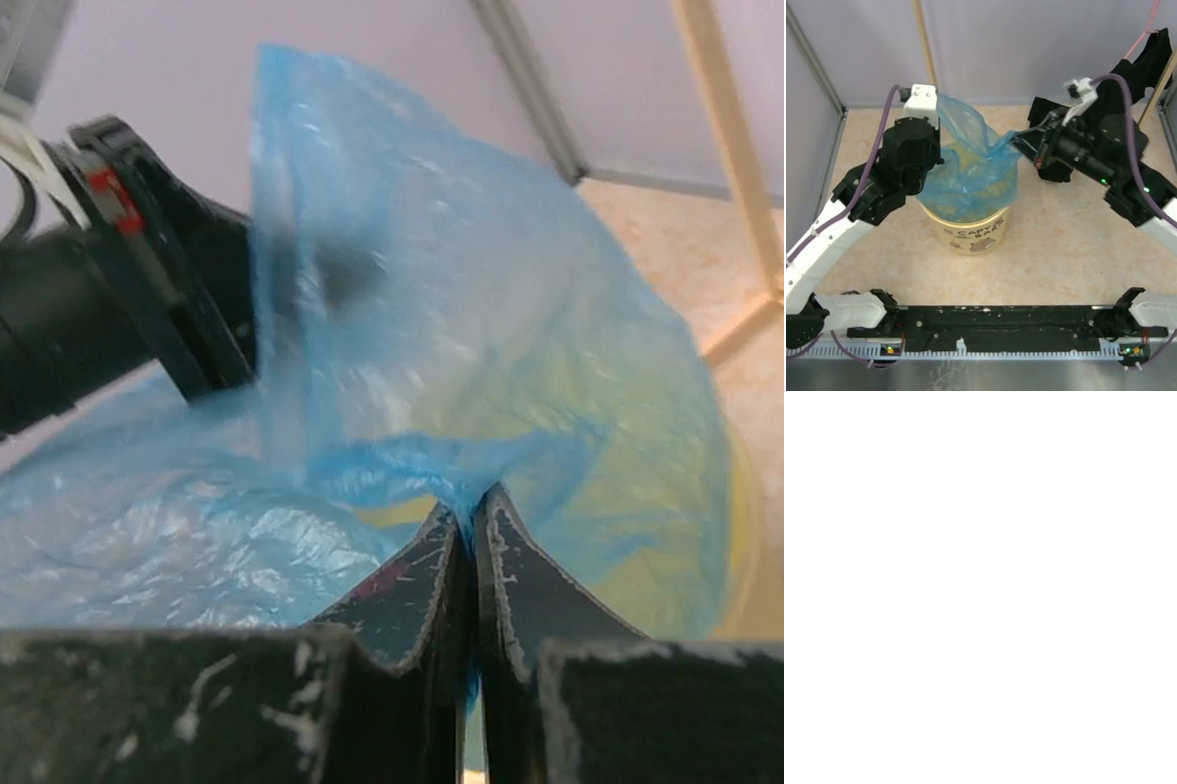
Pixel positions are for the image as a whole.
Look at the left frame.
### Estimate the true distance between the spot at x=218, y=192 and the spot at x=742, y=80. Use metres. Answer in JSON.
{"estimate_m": 0.538}

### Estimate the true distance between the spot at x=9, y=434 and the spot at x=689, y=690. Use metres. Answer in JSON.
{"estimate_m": 0.262}

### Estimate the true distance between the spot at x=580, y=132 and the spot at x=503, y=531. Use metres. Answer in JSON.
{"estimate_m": 0.900}

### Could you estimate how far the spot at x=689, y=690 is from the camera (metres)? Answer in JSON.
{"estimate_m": 0.030}

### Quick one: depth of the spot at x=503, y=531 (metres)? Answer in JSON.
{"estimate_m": 0.110}

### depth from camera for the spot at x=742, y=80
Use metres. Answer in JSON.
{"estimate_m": 0.653}

